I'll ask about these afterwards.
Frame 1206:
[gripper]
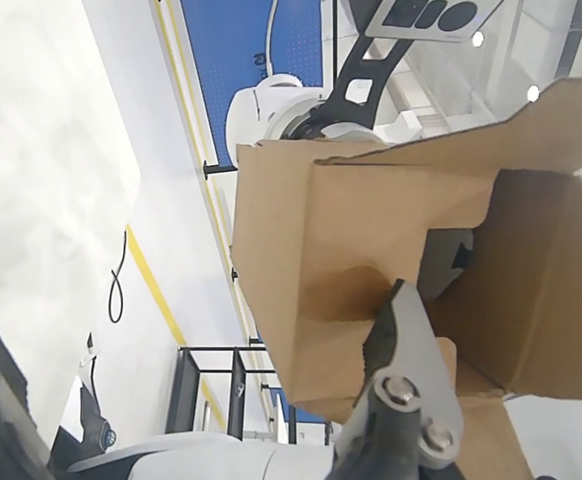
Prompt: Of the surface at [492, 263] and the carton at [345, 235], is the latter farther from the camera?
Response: No

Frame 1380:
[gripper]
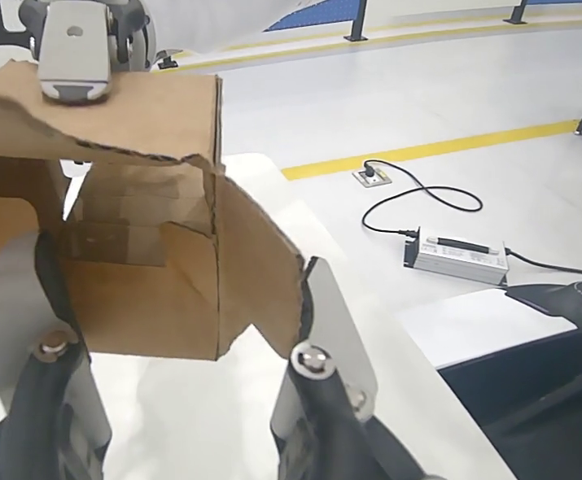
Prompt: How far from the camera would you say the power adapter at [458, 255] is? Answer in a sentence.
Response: The power adapter at [458, 255] appears at a camera distance of 1.3 metres.

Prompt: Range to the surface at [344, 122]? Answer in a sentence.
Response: The surface at [344, 122] is at a depth of 2.2 metres.

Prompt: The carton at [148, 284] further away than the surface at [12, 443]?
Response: Yes

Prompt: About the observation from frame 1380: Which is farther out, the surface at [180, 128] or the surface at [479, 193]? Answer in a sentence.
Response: As for the surface at [180, 128] and the surface at [479, 193], the farther away is the surface at [479, 193].

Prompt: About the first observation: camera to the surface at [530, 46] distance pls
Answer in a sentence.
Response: The surface at [530, 46] appears at a camera distance of 4.7 metres.

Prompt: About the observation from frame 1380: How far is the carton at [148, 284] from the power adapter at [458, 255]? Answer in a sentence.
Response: From the carton at [148, 284] to the power adapter at [458, 255] it is 1.3 metres.

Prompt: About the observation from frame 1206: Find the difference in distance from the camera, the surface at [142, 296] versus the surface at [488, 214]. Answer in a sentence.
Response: Behind the surface at [488, 214], at a greater camera distance, sits the surface at [142, 296], by 1.8 metres.

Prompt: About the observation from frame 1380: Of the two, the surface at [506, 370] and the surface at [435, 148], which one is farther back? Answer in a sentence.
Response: Comparing the surface at [435, 148] and the surface at [506, 370], the more distant object is the surface at [435, 148].

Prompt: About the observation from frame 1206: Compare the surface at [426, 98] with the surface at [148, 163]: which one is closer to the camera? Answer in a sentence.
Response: In the depth comparison of the surface at [426, 98] and the surface at [148, 163], the closer one is the surface at [148, 163].

